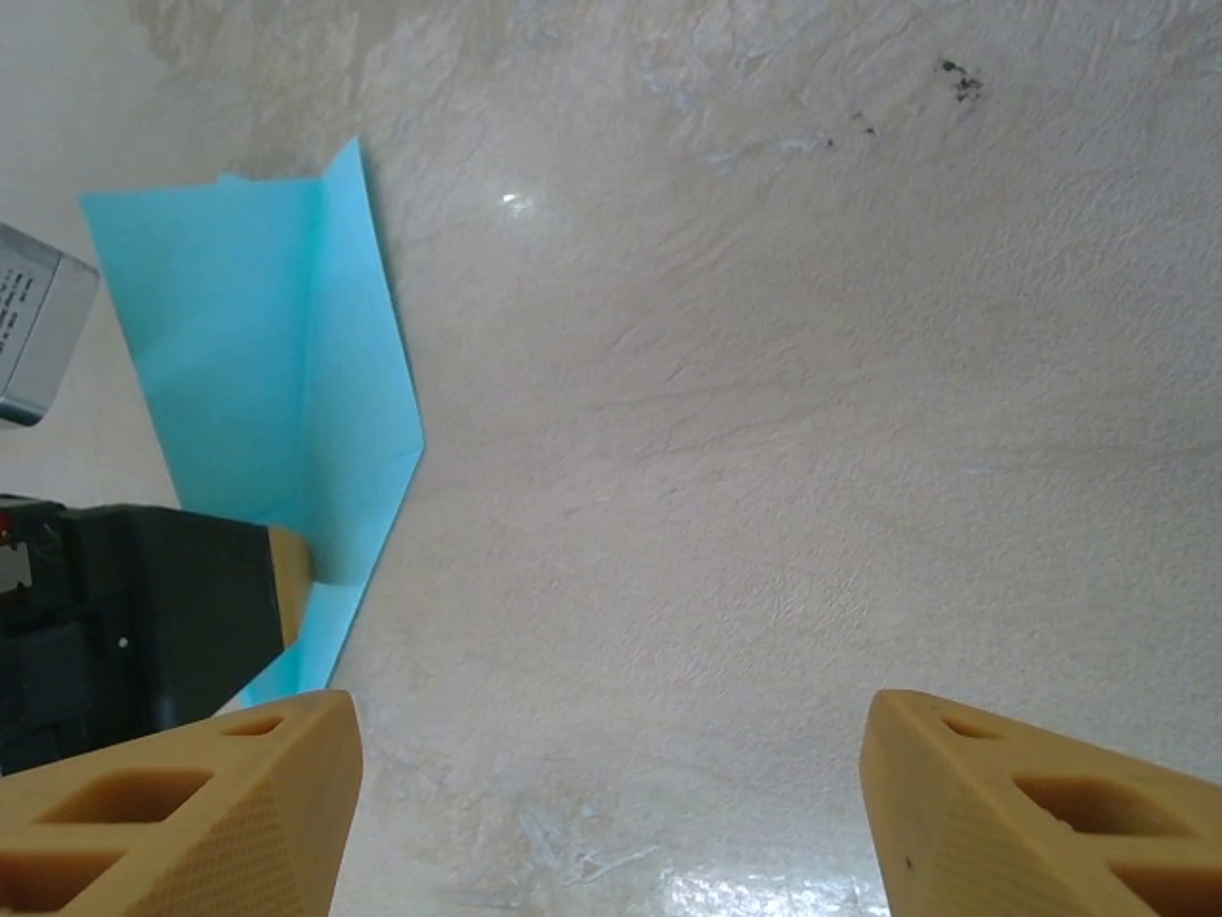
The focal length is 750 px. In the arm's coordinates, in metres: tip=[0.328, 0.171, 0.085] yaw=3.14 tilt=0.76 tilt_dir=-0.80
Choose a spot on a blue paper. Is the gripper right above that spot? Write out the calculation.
Blue paper: pixel (249, 285)
Where the gripper would land: (809, 633)
Gap right in the image ≈ -0.180 m
Gap up in the image ≈ 0.097 m
Image right, in the arm's axes = (cos(yaw), sin(yaw)) = (cos(3.14), sin(3.14)) = (-1.000, 0.002)
Image up, in the arm's axes = (-sin(yaw), cos(yaw)) = (-0.002, -1.000)
Move = gap right × image right + gap up × image up = -0.180 × (-1.000, 0.002) + 0.097 × (-0.002, -1.000) = (0.180, -0.097) m
Target = tip + move = (0.328, 0.171) + (0.180, -0.097) = (0.508, 0.074) m
Length of the move = √(0.180² + (-0.097)²) = 0.204 m
Lined up (within 0.02 m)? 0.204 ≥ 0.02, so no
